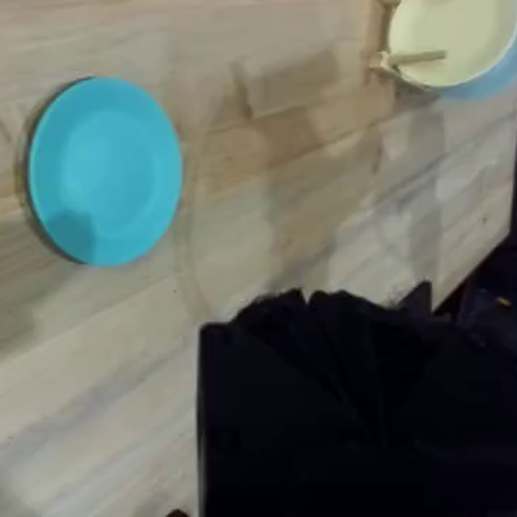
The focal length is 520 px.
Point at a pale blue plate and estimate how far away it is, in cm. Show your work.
Location: (106, 151)
Opposite edges: (105, 78), (105, 264)
Span in the image = 264 - 78 = 186 px
Real span ~ 11.3 cm
Depth = focal length * real span / span in the image = 520 * 11.3 / 186 = 31.6 cm
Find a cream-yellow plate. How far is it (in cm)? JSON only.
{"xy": [467, 28], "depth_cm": 49.6}
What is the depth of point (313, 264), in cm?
52.3
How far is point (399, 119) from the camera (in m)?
0.606
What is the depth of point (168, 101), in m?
0.358
